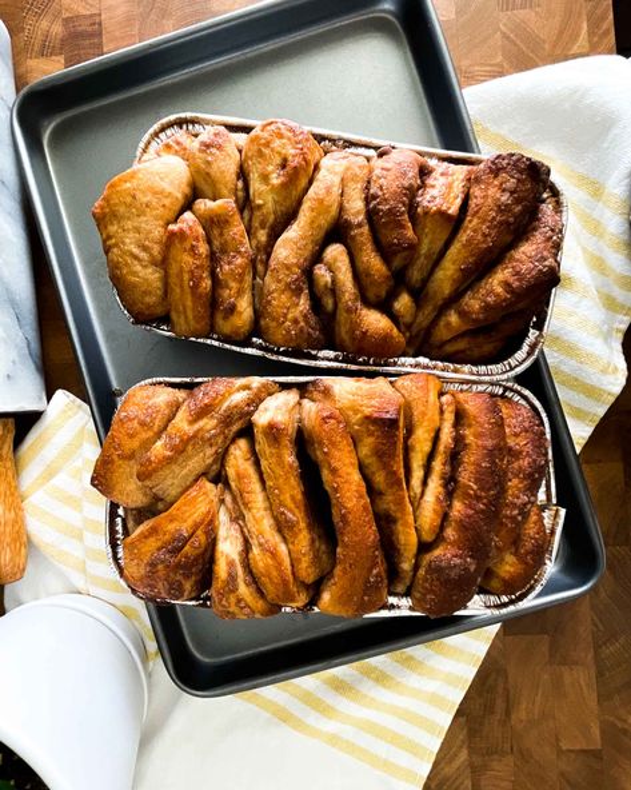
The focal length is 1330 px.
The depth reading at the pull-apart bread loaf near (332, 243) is 61.0 centimetres.
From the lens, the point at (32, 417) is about 69.8 centimetres away.
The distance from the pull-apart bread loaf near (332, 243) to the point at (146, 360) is 12.7 centimetres.
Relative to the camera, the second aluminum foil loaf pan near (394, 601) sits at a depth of 60.2 centimetres.
